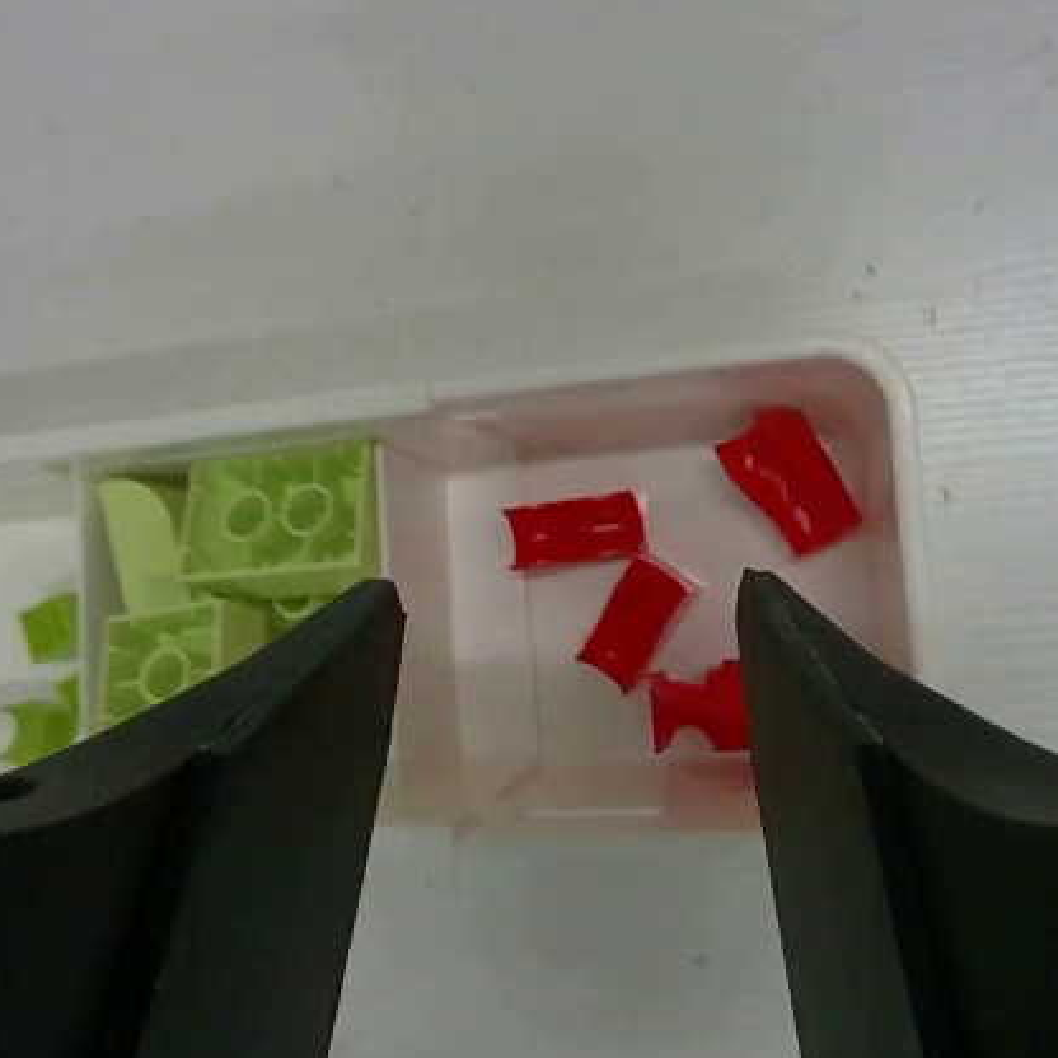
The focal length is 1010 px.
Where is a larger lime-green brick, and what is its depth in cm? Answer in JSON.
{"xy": [278, 525], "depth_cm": 23.5}
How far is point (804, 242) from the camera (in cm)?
25.4
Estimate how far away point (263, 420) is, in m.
0.222
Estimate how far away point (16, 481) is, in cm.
27.2
